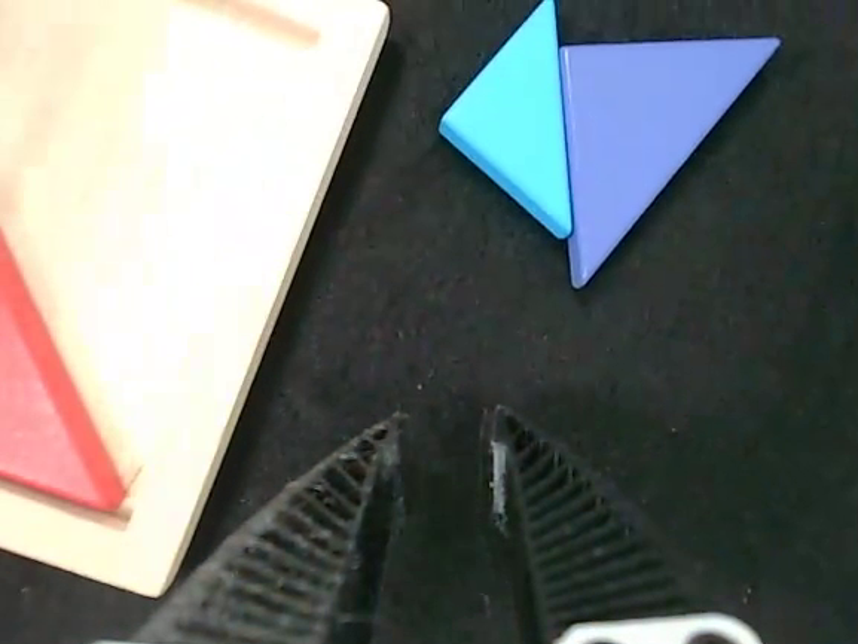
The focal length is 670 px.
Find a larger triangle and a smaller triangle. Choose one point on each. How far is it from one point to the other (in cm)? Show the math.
Larger triangle: pixel (655, 121), depth ≈ 14.2 cm
Smaller triangle: pixel (513, 112), depth ≈ 13.8 cm
Gap in the image plane ≈ 3.0 cm
Depth gap = 14.2 - 13.8 = 0.4 cm
Straight-line distance = √(gap in the image plane² + depth gap²) = √(3.0² + 0.4²) = 3.0 cm
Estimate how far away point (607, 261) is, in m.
0.15
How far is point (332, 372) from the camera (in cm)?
14.1
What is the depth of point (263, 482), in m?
0.14
